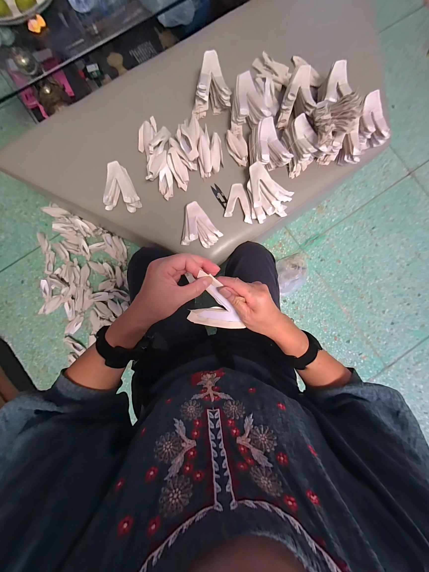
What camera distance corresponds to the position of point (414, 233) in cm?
101.1

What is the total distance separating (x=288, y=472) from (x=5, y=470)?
32.4 cm

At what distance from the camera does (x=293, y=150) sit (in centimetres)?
55.1

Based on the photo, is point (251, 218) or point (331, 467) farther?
point (251, 218)

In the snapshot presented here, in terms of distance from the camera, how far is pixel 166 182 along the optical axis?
0.557 meters

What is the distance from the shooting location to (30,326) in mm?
860

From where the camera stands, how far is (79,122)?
59.9 centimetres

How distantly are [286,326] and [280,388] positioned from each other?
0.520ft

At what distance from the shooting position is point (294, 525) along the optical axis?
15.2 cm

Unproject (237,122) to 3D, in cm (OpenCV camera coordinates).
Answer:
(6.4, -45.8, 55.0)

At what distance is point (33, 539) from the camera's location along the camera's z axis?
5.93 inches

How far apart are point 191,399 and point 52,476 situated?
0.502ft

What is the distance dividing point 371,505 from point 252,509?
0.111 m

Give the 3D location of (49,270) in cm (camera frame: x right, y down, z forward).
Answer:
(-72.8, -6.7, 87.0)

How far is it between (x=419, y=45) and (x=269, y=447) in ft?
6.523

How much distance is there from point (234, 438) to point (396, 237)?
1.249 meters

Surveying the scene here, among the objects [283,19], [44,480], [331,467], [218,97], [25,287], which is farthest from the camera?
[25,287]

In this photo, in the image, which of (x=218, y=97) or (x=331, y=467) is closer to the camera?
(x=331, y=467)

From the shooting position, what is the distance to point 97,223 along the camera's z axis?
0.841m

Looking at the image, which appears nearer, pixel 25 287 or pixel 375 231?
pixel 25 287

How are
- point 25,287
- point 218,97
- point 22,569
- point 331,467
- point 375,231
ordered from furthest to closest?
point 375,231, point 25,287, point 218,97, point 331,467, point 22,569

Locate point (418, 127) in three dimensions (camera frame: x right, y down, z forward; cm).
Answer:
(107.1, -83.1, 103.3)

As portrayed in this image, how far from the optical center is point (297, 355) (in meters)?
0.318
